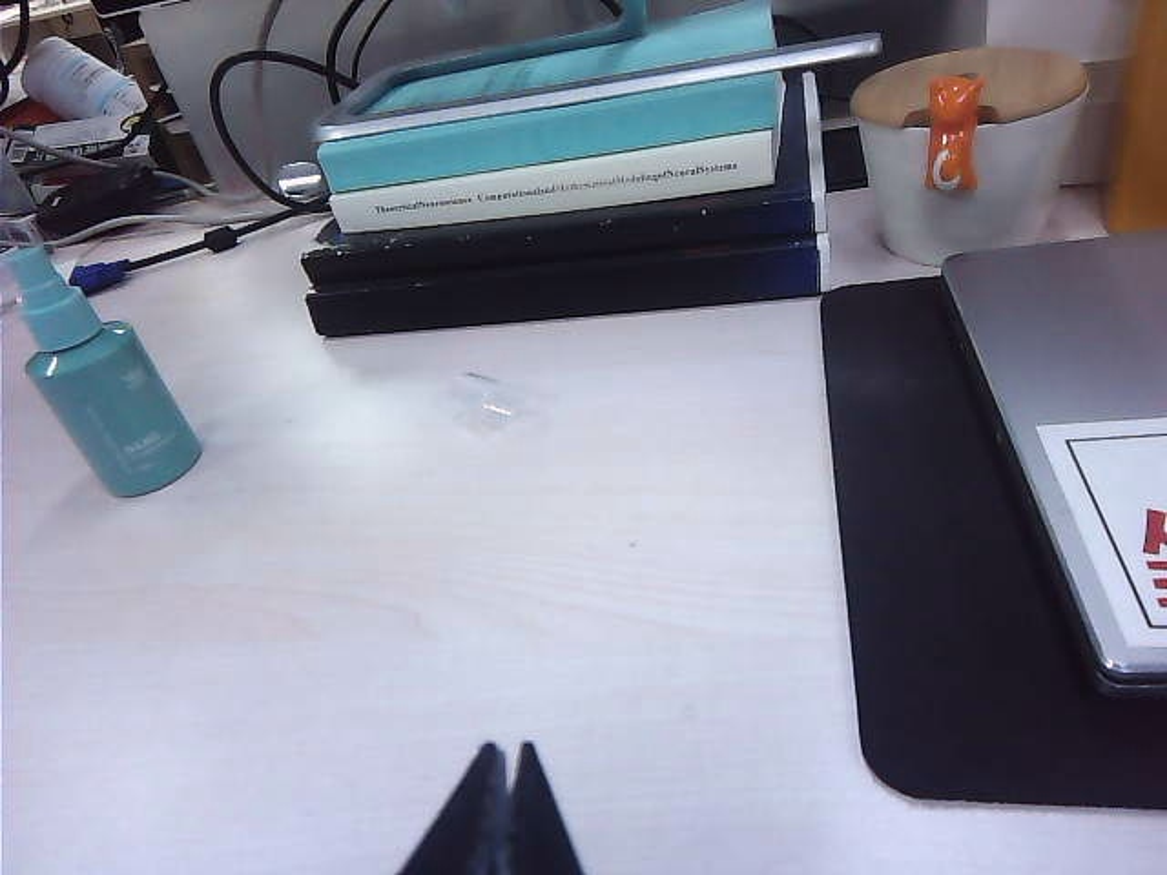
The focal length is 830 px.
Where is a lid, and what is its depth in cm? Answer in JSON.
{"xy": [59, 314], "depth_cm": 35.6}
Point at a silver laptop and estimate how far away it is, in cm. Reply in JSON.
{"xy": [1063, 319], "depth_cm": 31.8}
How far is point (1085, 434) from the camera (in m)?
0.267
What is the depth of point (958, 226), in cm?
39.6
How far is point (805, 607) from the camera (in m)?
0.263
